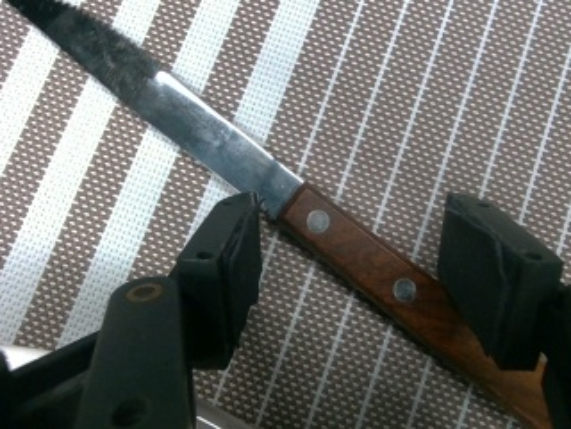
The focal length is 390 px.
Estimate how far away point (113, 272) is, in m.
0.105
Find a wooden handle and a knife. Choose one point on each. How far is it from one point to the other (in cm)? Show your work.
Wooden handle: pixel (370, 263), depth: about 10.1 cm
Knife: pixel (395, 285), depth: about 10.1 cm
Gap in the image plane: about 0.9 cm
Depth gap = 10.1 - 10.1 = 0.0 cm
Total distance = sqrt(gap in the image plane^2 + depth gap^2) = sqrt(0.9^2 + 0.0^2) = 0.9 cm
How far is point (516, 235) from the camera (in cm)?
7.3
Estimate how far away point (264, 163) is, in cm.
10.7
